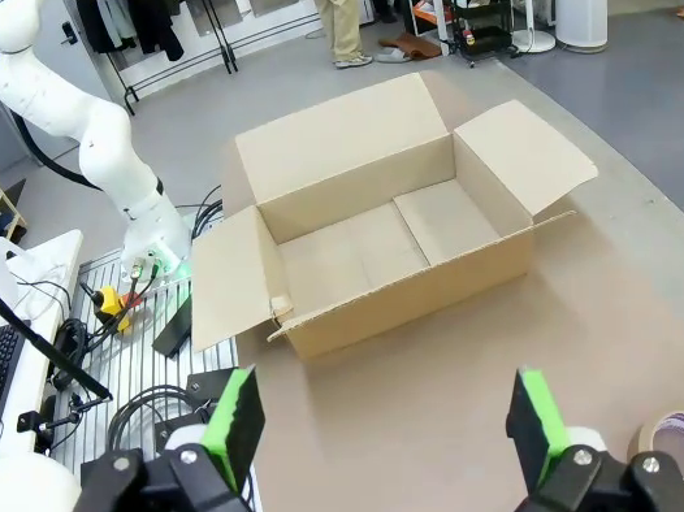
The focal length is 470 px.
real distance the spot at <186, 56> to the spot at <682, 290> (inches): 164.9
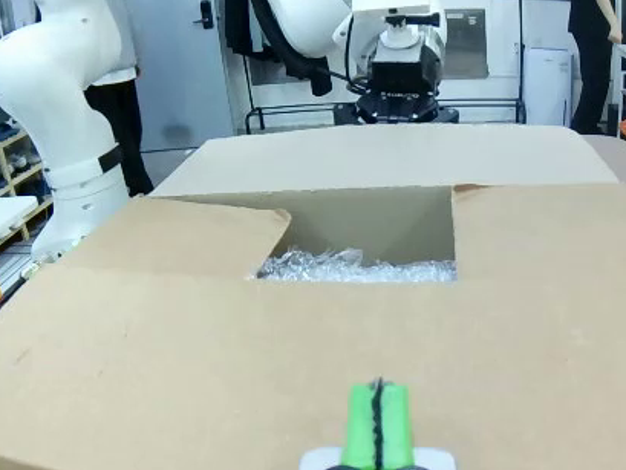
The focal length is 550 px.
real distance the spot at <117, 460> to the spot at <74, 291> (inches): 4.8
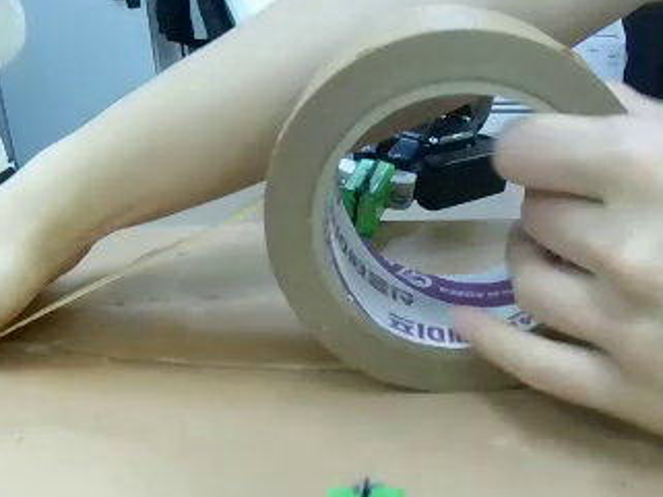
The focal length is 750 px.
real distance the spot at <550, 368> to the spot at <633, 201> (inches): 2.1
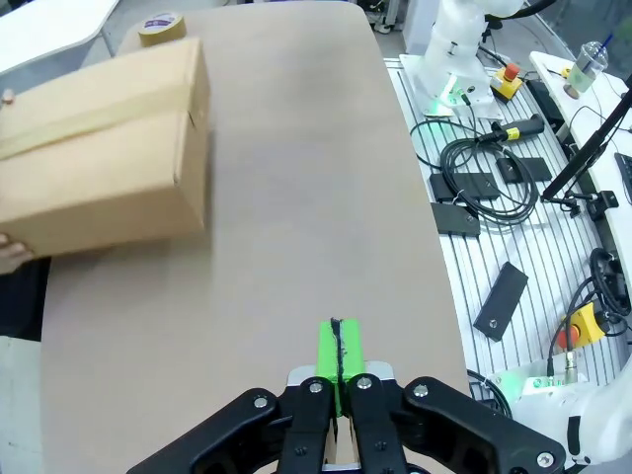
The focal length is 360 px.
real distance the slatted bench @ <523, 227> to the box @ <100, 157> (inches): 30.3
